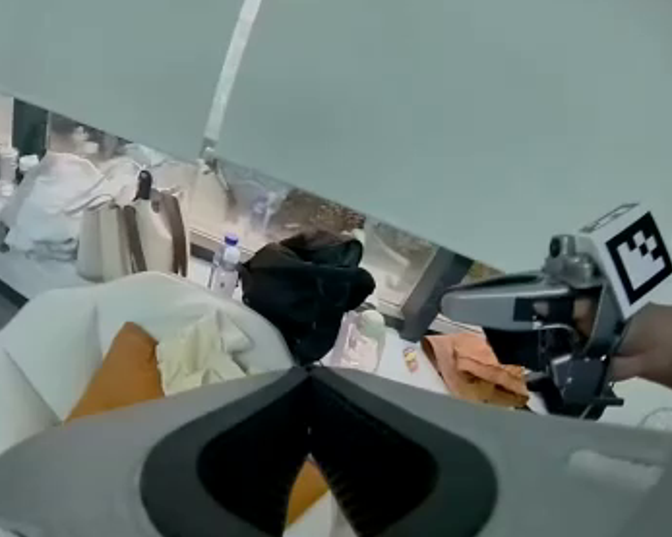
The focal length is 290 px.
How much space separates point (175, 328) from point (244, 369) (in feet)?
0.574

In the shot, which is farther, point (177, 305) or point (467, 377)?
point (467, 377)

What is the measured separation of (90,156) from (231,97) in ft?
2.996

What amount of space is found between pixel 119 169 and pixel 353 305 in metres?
1.038

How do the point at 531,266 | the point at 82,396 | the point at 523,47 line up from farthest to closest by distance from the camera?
the point at 531,266, the point at 523,47, the point at 82,396

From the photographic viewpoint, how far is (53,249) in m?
0.602

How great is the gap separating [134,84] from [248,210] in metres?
0.690

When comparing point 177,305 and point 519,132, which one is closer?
point 177,305

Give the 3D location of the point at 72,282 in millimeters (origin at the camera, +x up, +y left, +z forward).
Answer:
(-65, 758, 672)

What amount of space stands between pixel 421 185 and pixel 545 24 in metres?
0.573

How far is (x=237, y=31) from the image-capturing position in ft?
1.829

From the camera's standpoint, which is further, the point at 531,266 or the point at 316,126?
the point at 531,266

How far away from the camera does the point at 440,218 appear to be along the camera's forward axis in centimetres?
81.1

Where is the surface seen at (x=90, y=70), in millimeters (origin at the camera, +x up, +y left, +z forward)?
(561, 723, 570)

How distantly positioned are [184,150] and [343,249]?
526 mm

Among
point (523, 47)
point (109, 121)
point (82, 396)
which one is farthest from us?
point (109, 121)

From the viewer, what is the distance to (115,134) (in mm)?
672

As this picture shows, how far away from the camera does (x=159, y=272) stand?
620mm

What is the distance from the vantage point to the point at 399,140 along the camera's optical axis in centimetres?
70.2

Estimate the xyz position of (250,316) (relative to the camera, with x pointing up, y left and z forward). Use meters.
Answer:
(-0.115, 0.195, 0.663)

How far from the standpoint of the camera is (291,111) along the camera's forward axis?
0.665 metres

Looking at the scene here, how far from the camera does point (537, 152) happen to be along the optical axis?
70.9 centimetres

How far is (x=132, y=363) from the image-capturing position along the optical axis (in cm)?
52.0
